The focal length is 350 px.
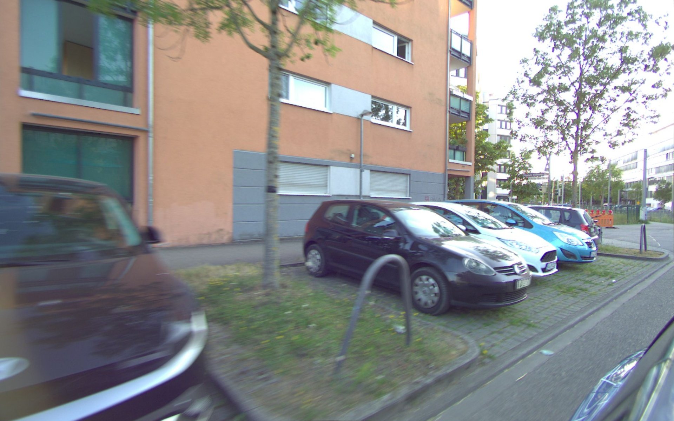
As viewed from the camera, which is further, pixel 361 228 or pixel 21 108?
pixel 21 108

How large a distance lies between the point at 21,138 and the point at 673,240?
2393 cm

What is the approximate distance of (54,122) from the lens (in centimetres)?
738

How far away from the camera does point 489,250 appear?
15.4 feet

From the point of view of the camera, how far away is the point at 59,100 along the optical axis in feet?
24.3

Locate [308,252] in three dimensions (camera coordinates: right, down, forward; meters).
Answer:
(-0.46, 0.87, 6.78)

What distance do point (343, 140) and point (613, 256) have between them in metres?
8.93

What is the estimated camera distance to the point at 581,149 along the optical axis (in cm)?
1252

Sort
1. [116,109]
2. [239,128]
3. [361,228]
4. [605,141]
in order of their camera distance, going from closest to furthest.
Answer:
[361,228], [116,109], [239,128], [605,141]

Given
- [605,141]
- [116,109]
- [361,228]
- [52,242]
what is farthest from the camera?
[605,141]

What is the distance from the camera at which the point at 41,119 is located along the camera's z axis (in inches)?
285

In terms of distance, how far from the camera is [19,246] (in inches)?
80.7

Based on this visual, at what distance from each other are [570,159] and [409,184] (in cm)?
618

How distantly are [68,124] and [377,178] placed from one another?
986 cm

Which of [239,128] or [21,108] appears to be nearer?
[21,108]

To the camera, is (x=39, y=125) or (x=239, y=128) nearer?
(x=39, y=125)

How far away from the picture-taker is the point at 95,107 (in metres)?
7.83

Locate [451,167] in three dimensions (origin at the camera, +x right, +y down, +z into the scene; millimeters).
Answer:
(5742, -1821, 16825)

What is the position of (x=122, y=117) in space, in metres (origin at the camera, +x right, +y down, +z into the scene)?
(-4.92, -2.01, 8.16)

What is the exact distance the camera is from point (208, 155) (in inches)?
374

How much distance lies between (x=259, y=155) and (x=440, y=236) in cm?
694

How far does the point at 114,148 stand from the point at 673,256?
53.6 feet

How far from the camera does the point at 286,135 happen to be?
11.0 m
